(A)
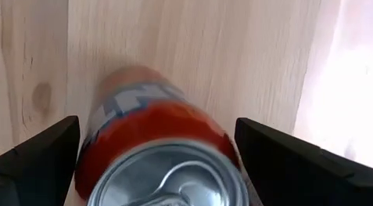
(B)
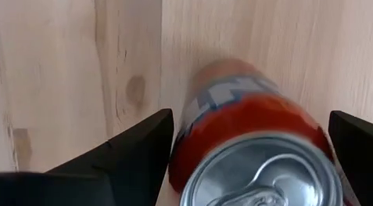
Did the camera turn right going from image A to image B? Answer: No.
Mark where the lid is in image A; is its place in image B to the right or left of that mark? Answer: Right.
